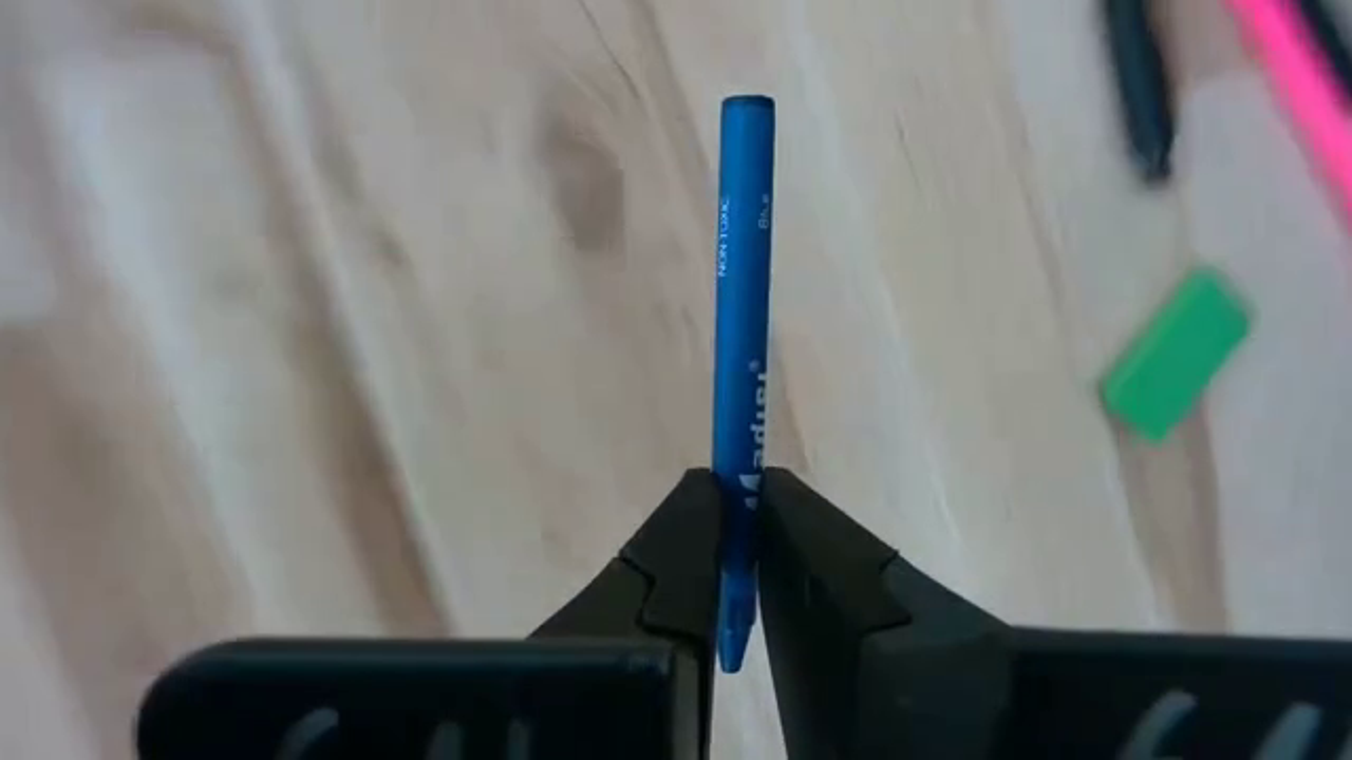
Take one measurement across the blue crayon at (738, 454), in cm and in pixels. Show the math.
Physical span ≈ 7.7 cm
Endpoints: (732, 672), (748, 96)
Apparent span = √((748 − 732)² + (672 − 96)²) = 576 px
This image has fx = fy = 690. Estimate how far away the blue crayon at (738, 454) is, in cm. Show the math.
Depth = focal length × physical span ÷ apparent span = 690 × 7.7 ÷ 576 = 9.2 cm
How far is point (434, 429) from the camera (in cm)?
16.7
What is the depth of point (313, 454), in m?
0.164
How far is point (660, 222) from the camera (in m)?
0.171
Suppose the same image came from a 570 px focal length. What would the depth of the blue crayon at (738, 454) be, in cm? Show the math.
Depth = focal length × physical span ÷ apparent span = 570 × 7.7 ÷ 576 = 7.6 cm
